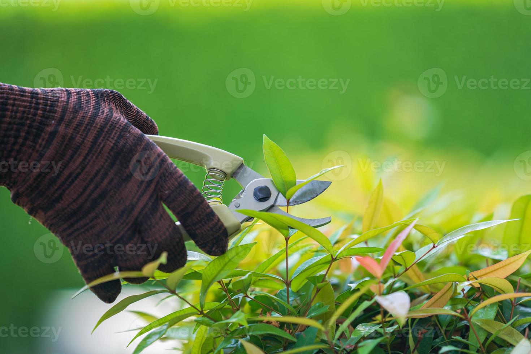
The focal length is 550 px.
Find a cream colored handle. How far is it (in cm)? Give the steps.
Pixel: (198, 154)
Endpoints: (148, 136), (238, 166)
Size in the image = sqrt((238 - 148)^2 + (166 - 136)^2) = 95 px
Physical size ≈ 6.2 cm
Distance = focal length * physical size / size in the image = 550 * 6.2 / 95 = 35.9 cm
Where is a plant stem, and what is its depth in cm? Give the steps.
Pixel: (287, 272)
Endpoints: (288, 201), (288, 310)
Size in the image = 310 - 201 = 109 px
Physical size ≈ 6.5 cm
Distance = focal length * physical size / size in the image = 550 * 6.5 / 109 = 32.8 cm
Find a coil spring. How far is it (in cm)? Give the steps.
Pixel: (213, 185)
Endpoints: (212, 203), (215, 168)
Size in the image = sqrt((215 - 212)^2 + (203 - 168)^2) = 35 px
Physical size ≈ 2.3 cm
Distance = focal length * physical size / size in the image = 550 * 2.3 / 35 = 36.1 cm
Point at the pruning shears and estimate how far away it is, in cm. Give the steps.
Pixel: (245, 177)
Endpoints: (147, 135), (327, 223)
Size in the image = sqrt((327 - 147)^2 + (223 - 135)^2) = 200 px
Physical size ≈ 13.1 cm
Distance = focal length * physical size / size in the image = 550 * 13.1 / 200 = 36.0 cm
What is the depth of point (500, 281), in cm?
30.8
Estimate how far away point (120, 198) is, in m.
0.318
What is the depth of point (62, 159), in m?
0.322
